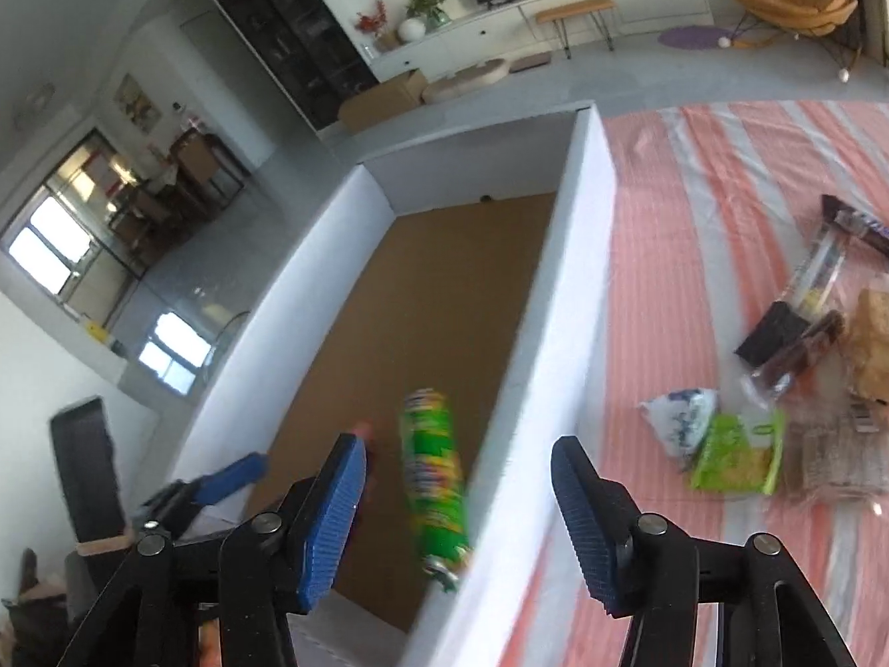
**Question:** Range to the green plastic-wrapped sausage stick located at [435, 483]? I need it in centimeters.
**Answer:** Roughly 16.8 centimeters from the viewpoint.

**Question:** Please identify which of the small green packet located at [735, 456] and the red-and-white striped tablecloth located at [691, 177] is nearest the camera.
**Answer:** Closer: the small green packet

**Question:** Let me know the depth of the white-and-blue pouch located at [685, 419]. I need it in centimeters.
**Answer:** It's 20.6 centimeters away.

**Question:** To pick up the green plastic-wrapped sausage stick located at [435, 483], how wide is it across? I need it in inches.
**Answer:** About 1.0 inches across.

